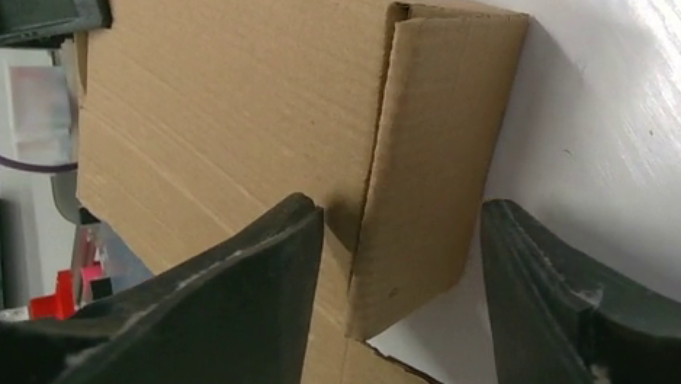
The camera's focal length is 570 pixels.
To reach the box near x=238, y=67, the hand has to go left.
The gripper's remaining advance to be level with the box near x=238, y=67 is 4.3 cm.
